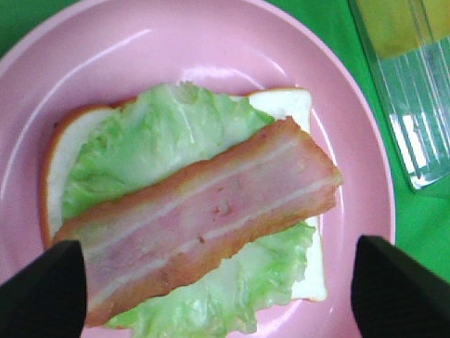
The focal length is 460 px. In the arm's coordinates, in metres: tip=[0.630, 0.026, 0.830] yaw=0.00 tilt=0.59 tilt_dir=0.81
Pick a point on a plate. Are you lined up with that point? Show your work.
Plate: pixel (130, 38)
Where the gripper would land: (142, 237)
Gap right in the image ≈ -0.002 m
Gap up in the image ≈ 0.086 m
Image right, in the arm's axes = (cos(yaw), sin(yaw)) = (cos(0.00), sin(0.00)) = (1.000, 0.000)
Image up, in the arm's axes = (-sin(yaw), cos(yaw)) = (0.000, 1.000)
Move = gap right × image right + gap up × image up = -0.002 × (1.000, 0.000) + 0.086 × (0.000, 1.000) = (-0.002, 0.086) m
New position = tip + move = (0.630, 0.026) + (-0.002, 0.086) = (0.628, 0.112) m
Length of the move = √((-0.002)² + 0.086²) = 0.086 m
Lined up (within 0.02 m)? 0.086 ≥ 0.02, so no
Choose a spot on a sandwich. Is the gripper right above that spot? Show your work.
Sandwich: pixel (189, 189)
Where the gripper would land: (142, 237)
Gap right in the image ≈ 0.021 m
Gap up in the image ≈ 0.019 m
Image right, in the arm's axes = (cos(yaw), sin(yaw)) = (cos(0.00), sin(0.00)) = (1.000, 0.000)
Image up, in the arm's axes = (-sin(yaw), cos(yaw)) = (0.000, 1.000)
Move = gap right × image right + gap up × image up = 0.021 × (1.000, 0.000) + 0.019 × (0.000, 1.000) = (0.021, 0.019) m
New position = tip + move = (0.630, 0.026) + (0.021, 0.019) = (0.651, 0.045) m
Length of the move = √(0.021² + 0.019²) = 0.028 m
Lined up (within 0.02 m)? 0.028 ≥ 0.02, so no
